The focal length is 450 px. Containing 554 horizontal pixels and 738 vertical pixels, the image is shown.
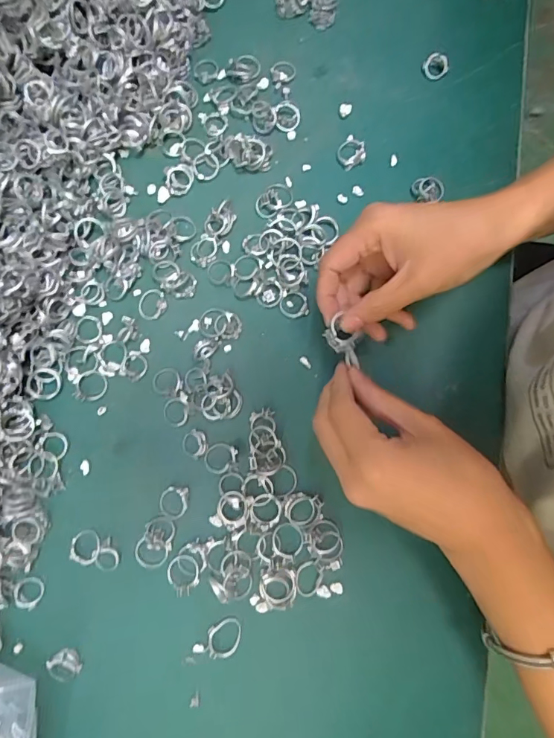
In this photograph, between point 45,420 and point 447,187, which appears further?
point 447,187

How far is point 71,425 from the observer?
32.1cm

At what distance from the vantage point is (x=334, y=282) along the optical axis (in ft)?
0.934

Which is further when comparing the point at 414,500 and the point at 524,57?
the point at 524,57

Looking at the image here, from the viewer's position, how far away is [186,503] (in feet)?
1.001

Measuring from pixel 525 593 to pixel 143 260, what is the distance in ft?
1.055

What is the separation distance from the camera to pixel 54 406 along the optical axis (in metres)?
0.323

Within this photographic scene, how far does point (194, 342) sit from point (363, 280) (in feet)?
0.419

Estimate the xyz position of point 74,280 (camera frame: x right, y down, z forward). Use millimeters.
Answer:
(-150, -66, 336)

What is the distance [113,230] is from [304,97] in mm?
192

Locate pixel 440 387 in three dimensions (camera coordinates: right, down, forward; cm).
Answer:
(12.0, 1.3, 33.5)

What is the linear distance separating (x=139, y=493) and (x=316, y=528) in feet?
0.405

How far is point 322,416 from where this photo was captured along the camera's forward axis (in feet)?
0.836

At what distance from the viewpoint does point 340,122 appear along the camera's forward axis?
14.63 inches

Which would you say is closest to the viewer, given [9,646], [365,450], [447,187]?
[365,450]

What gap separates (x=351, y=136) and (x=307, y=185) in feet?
0.186

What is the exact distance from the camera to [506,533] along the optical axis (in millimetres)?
227

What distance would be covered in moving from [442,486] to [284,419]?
0.426 feet

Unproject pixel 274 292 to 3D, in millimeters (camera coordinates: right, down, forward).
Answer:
(-2, -57, 341)

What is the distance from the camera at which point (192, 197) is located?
0.359m

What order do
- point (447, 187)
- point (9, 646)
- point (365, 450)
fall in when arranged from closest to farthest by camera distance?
1. point (365, 450)
2. point (9, 646)
3. point (447, 187)

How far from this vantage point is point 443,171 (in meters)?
0.359

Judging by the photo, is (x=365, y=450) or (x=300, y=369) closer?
(x=365, y=450)
